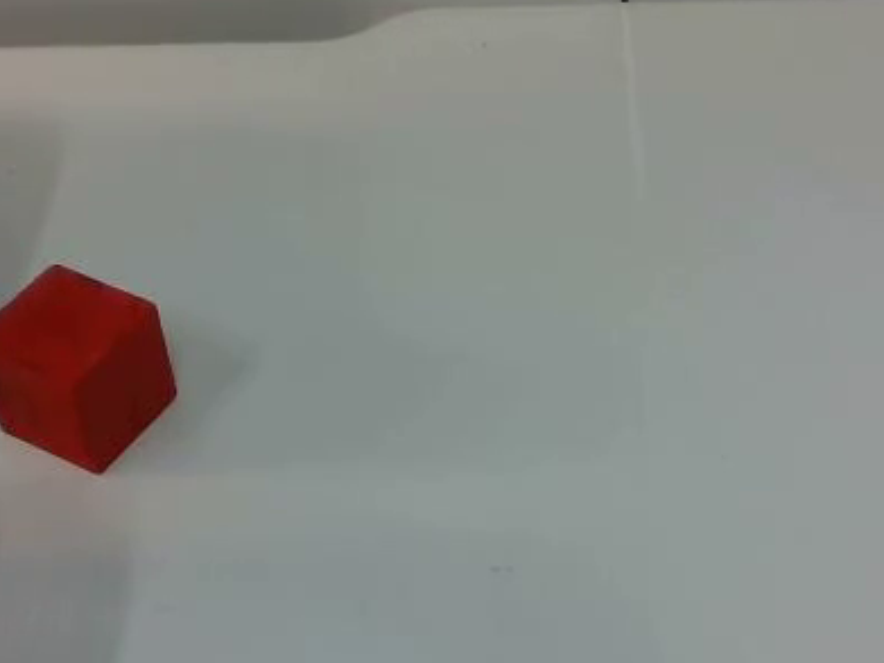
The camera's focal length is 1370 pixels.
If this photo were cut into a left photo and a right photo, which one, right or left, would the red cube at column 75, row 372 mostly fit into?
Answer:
left
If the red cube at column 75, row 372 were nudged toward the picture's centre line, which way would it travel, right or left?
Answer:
right
